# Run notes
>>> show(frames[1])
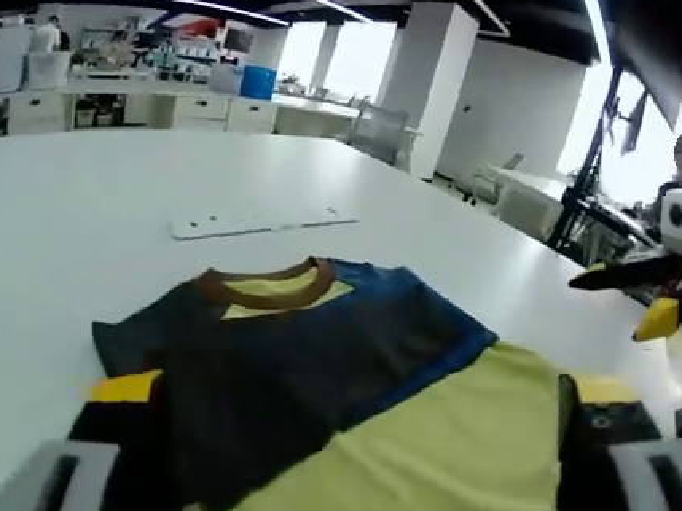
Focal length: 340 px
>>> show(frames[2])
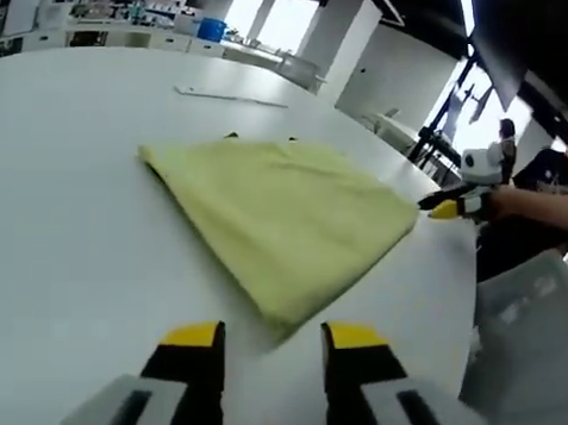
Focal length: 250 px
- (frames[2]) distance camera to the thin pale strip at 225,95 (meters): 0.48
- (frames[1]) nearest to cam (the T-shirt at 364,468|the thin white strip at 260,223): T-shirt
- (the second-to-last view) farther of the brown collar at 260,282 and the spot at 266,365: brown collar at 260,282
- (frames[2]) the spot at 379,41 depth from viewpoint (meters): 4.15
